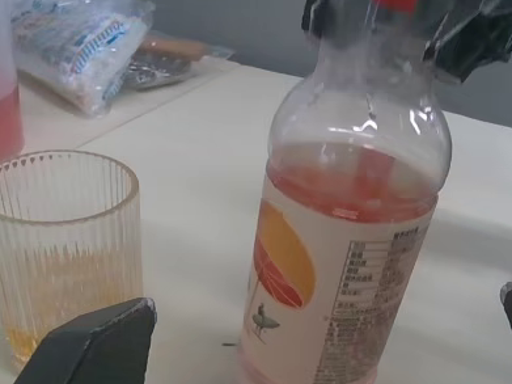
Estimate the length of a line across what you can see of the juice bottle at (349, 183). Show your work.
Real span ≈ 6.1 cm
Endpoints: (266, 171), (437, 196)
Span in pixels = √((437 - 266)² + (196 - 171)²) = 173 px
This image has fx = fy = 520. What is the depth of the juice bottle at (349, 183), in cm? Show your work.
Depth = focal length × real span / span in pixels = 520 × 6.1 / 173 = 18.3 cm
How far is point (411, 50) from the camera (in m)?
0.161
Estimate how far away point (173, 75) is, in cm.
61.4
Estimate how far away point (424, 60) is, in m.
0.164
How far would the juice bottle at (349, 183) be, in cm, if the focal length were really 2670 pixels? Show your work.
Depth = focal length × real span / span in pixels = 2670 × 6.1 / 173 = 94.1 cm
